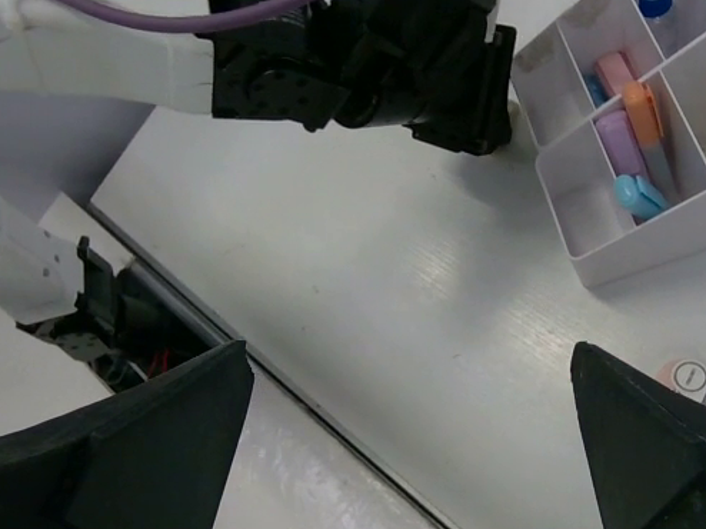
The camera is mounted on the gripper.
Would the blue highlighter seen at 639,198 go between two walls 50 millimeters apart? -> yes
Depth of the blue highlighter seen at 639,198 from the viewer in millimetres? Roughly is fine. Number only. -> 348
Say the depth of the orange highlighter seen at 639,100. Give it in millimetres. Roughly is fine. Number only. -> 362
